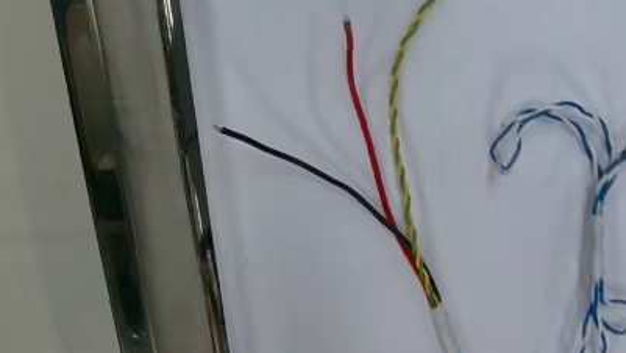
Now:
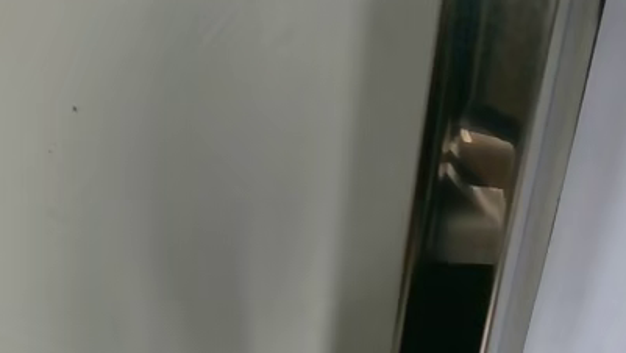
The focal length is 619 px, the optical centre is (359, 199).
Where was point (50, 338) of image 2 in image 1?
out of view
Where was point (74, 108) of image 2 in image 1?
out of view
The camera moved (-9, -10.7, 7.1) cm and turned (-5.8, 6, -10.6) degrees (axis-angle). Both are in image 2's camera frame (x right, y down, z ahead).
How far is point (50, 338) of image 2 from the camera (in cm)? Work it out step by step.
In image 1: out of view, so can't triangulate
Depth by eye ~ 11.7 cm
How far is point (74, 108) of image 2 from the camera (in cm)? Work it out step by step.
In image 1: out of view, so can't triangulate
Depth by eye ~ 10.2 cm
